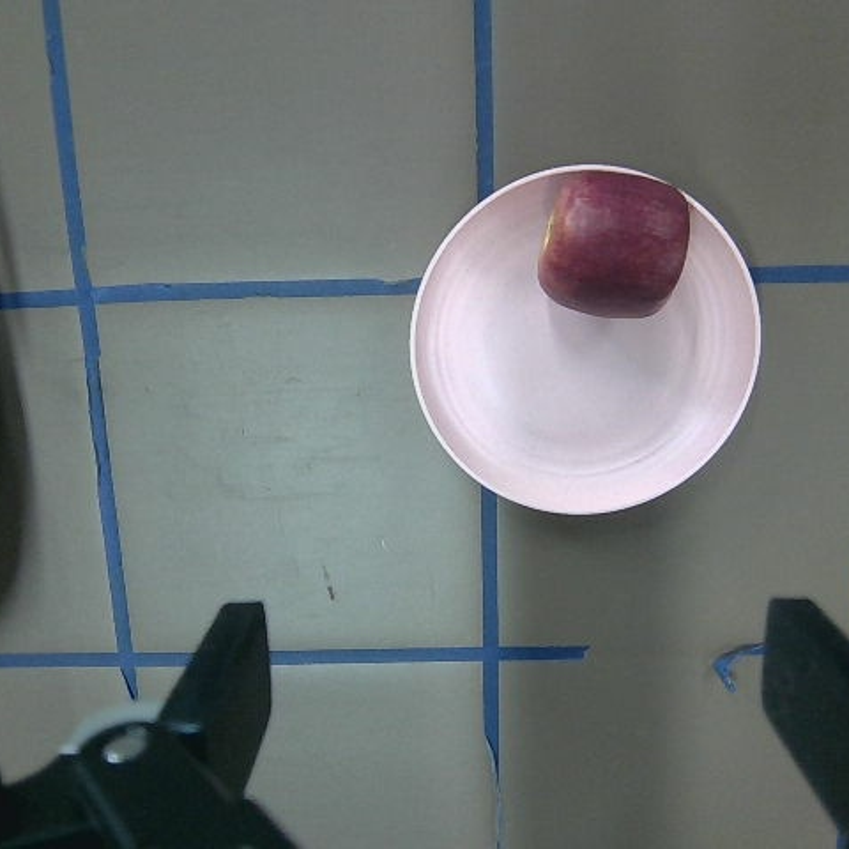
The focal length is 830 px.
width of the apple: 6.9 cm
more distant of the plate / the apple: the plate
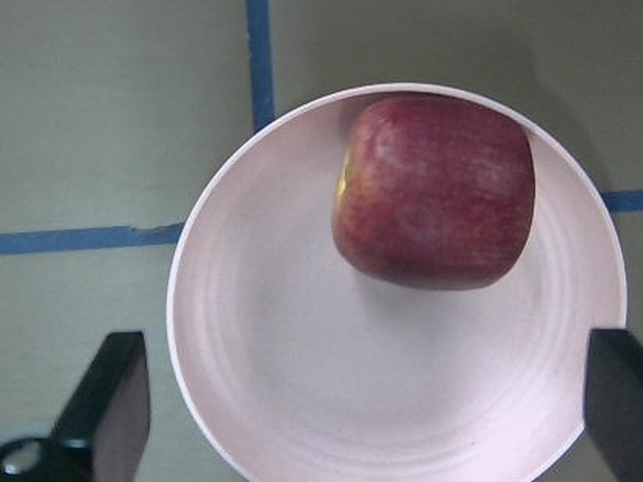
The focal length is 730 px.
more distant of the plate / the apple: the plate
